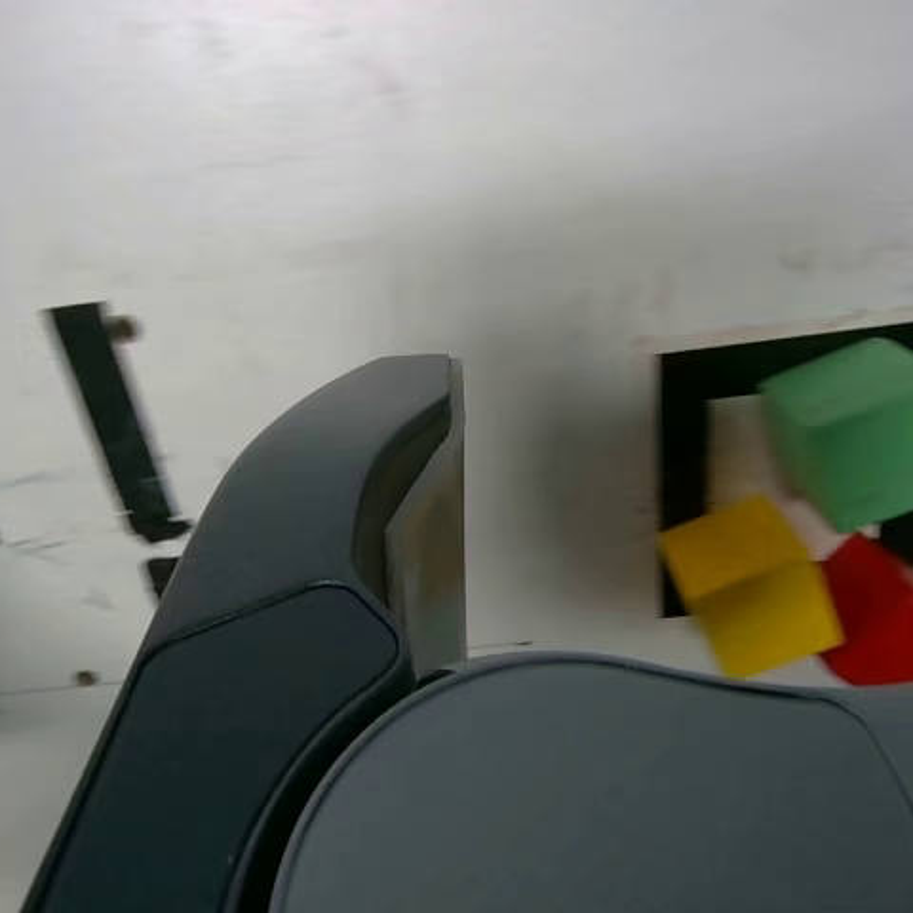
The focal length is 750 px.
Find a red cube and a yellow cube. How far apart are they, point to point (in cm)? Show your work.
Red cube: at (883, 613), depth ~ 23.8 cm
Yellow cube: at (750, 588), depth ~ 23.3 cm
Difference in the image plane ~ 4.7 cm
Depth difference = 23.8 - 23.3 = 0.5 cm
Distance = sqrt(difference in the image plane**2 + depth difference**2) = sqrt(4.7**2 + 0.5**2) = 4.7 cm
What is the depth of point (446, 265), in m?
0.23
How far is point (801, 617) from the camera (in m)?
0.23
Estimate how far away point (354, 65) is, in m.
0.20
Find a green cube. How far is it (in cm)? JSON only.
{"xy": [864, 428], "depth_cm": 20.9}
